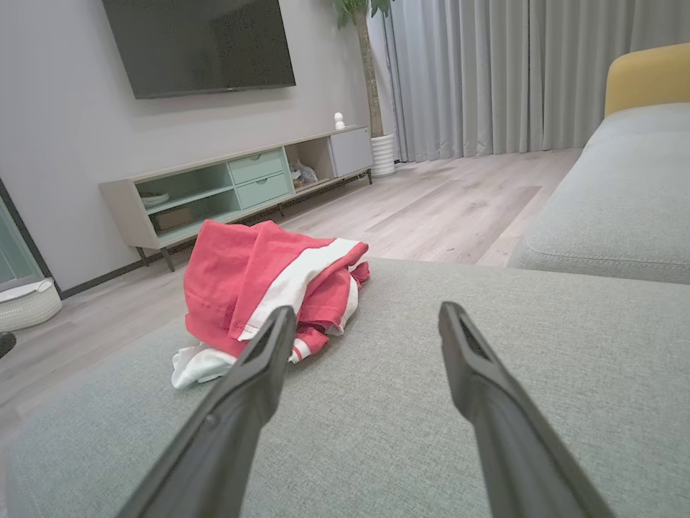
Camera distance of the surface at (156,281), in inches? 74.2 in
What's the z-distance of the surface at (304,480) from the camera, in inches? 8.5 in
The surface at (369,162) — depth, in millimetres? 3143 mm
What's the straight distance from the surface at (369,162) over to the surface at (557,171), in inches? 57.7 in
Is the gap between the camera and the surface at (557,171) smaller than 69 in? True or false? false
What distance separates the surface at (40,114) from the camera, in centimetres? 174.5 cm
